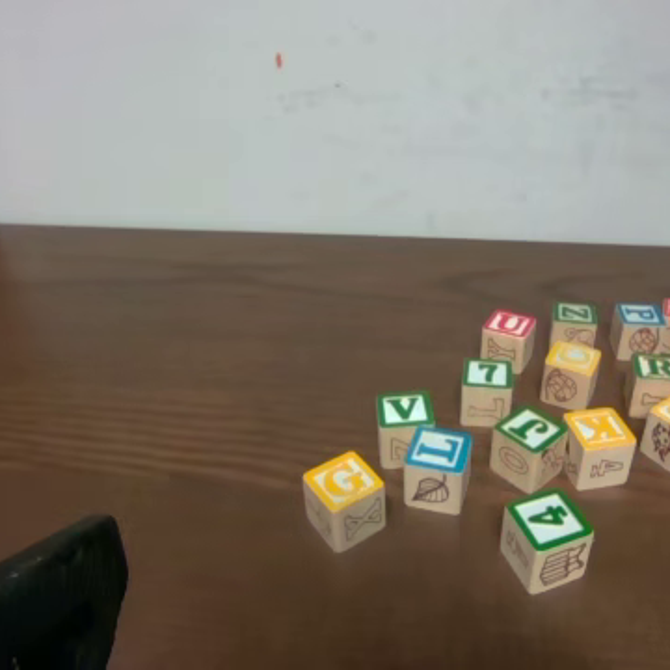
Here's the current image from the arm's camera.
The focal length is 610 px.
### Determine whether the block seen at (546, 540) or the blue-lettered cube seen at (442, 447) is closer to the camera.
It's the block.

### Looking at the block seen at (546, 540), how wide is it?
Looks like 1.6 in.

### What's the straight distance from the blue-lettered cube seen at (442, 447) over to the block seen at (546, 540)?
Straight line: 2.8 in.

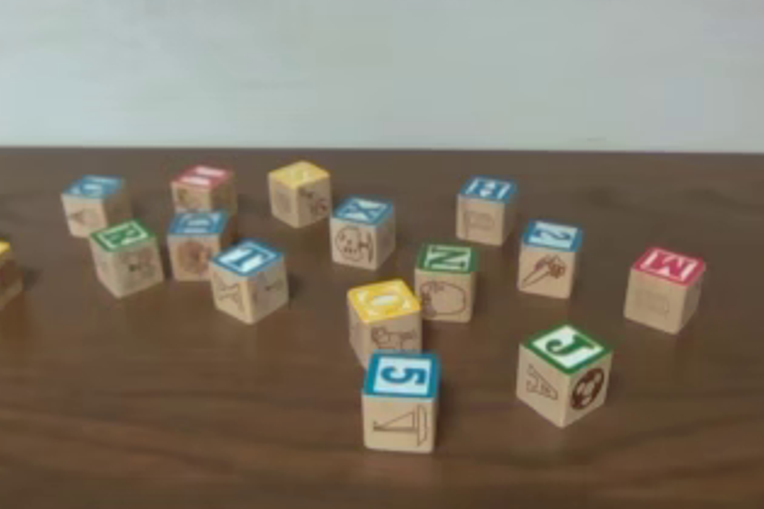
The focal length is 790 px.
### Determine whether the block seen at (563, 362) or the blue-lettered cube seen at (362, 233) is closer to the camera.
It's the block.

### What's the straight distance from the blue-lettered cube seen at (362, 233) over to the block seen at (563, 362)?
Straight line: 6.2 in.

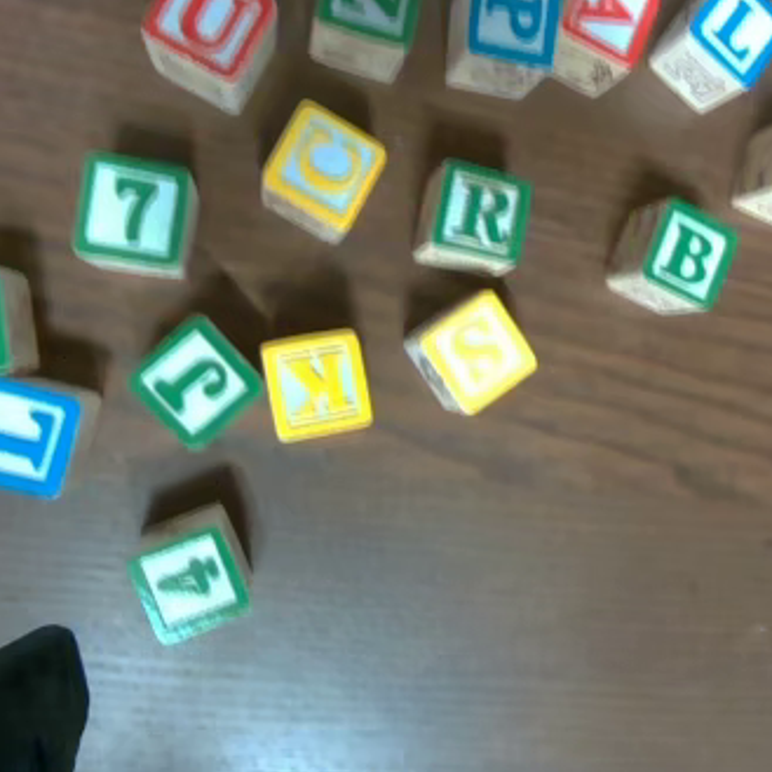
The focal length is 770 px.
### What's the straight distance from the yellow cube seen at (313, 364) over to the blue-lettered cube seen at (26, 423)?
Straight line: 3.3 in.

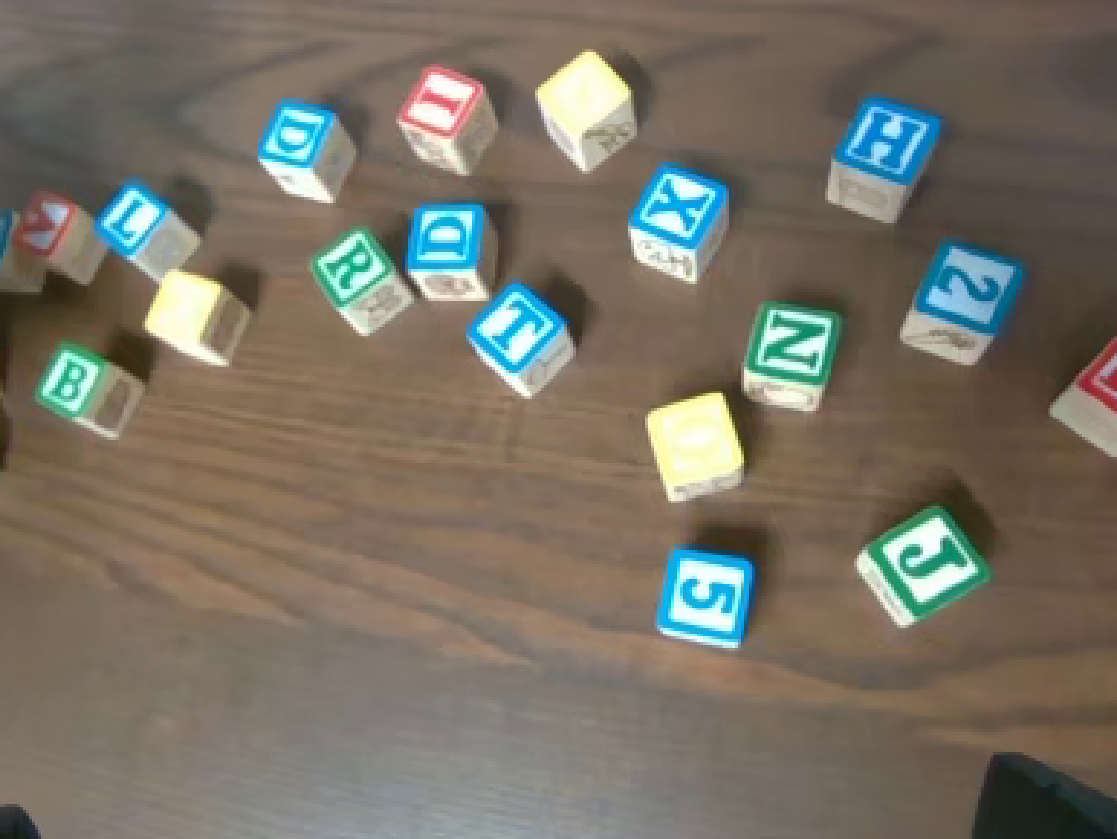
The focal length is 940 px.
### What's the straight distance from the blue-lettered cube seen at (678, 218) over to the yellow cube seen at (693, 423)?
Straight line: 3.3 in.

